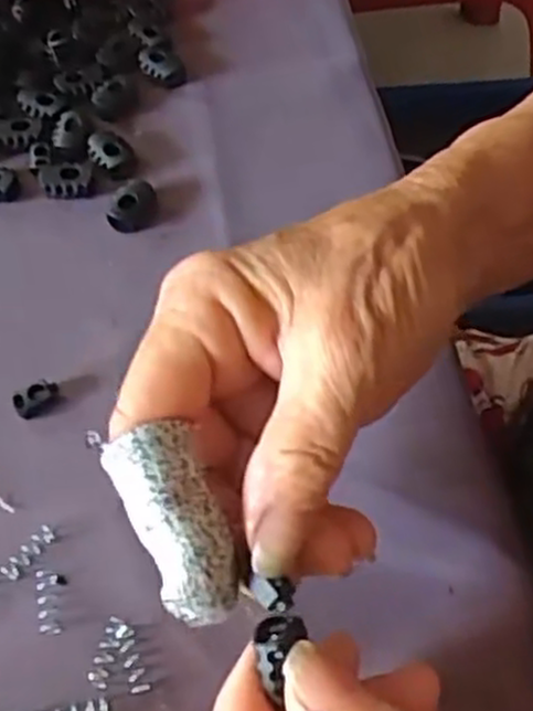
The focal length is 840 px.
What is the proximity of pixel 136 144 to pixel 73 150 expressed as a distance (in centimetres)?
2.9

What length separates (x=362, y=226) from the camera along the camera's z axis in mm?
226

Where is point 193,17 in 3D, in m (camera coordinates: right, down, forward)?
(-0.036, -0.166, 0.407)

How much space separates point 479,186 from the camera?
248 millimetres

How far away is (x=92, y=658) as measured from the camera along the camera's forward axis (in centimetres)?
25.6

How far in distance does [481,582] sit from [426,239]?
11.3 cm

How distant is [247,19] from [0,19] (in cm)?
11.4

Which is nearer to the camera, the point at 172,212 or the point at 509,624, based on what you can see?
the point at 509,624

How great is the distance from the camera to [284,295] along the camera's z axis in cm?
21.9

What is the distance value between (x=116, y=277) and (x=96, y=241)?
0.065ft

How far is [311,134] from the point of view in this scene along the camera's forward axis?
0.376 metres

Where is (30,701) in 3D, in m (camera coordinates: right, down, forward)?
(-0.067, 0.098, 0.253)

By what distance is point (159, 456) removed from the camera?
207mm

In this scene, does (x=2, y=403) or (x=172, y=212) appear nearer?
(x=2, y=403)

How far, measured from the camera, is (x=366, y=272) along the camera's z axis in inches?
8.58

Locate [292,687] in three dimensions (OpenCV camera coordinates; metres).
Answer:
(0.006, 0.076, 0.202)

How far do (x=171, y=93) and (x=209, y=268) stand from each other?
0.621 ft

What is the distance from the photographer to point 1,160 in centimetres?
35.7

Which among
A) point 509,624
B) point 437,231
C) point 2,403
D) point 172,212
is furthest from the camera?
point 172,212

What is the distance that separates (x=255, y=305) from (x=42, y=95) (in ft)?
0.665

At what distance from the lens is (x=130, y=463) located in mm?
206

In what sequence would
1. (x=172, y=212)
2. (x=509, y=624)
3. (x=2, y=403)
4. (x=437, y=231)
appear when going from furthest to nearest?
(x=172, y=212), (x=2, y=403), (x=509, y=624), (x=437, y=231)
